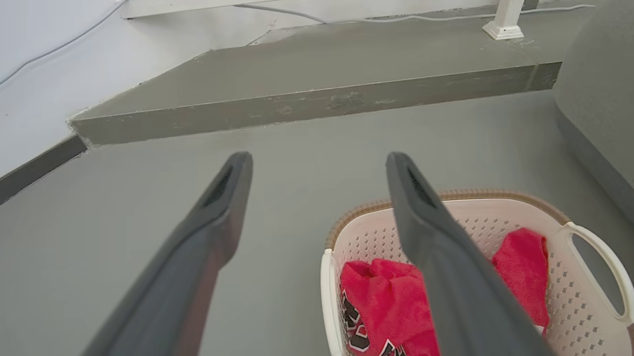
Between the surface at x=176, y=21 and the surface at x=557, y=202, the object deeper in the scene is the surface at x=176, y=21.
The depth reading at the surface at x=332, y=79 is 71 cm.
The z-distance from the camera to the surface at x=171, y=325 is 6 cm.
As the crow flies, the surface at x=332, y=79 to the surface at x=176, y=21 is 38 cm.
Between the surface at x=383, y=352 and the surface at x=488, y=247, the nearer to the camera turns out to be the surface at x=383, y=352.
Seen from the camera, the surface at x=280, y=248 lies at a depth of 54 cm.
